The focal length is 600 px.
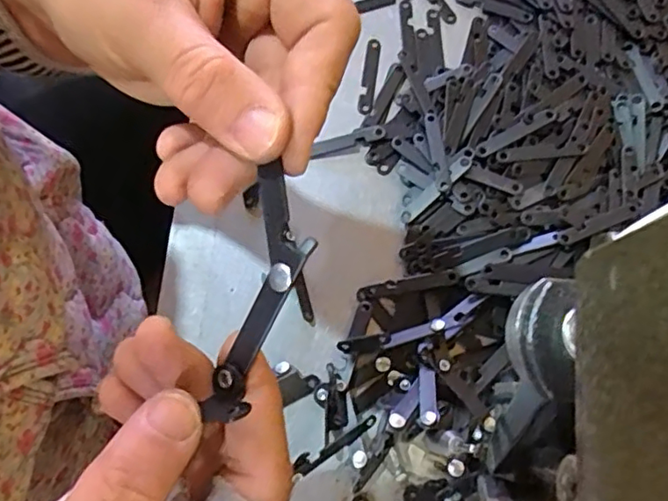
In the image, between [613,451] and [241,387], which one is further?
[241,387]

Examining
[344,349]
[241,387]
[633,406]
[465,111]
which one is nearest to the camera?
[633,406]

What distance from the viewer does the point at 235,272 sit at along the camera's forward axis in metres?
0.334

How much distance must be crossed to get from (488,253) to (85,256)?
0.876 ft

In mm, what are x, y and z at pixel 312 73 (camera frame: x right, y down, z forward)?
(-6, -50, 168)

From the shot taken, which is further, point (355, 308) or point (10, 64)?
point (355, 308)

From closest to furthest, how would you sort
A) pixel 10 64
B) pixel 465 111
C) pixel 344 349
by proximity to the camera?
pixel 10 64
pixel 344 349
pixel 465 111

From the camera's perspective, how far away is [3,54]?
24.5 centimetres

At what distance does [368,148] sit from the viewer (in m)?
0.356

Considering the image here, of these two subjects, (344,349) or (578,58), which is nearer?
(344,349)

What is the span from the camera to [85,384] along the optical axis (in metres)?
0.353

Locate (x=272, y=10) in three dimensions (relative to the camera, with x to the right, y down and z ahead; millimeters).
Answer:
(-18, -69, 172)

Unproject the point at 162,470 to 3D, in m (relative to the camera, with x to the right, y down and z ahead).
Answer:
(-0.044, 0.057, 0.154)

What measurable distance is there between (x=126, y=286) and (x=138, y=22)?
1.008 ft

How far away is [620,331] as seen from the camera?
8.5 centimetres

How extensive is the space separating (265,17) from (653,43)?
1.004ft

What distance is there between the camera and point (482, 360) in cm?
33.0

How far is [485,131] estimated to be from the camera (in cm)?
34.9

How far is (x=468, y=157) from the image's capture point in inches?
13.57

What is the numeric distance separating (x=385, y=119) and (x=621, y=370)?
297 millimetres

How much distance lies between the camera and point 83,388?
351 millimetres

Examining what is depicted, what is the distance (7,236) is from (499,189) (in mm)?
256

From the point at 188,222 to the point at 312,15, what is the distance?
19.2cm
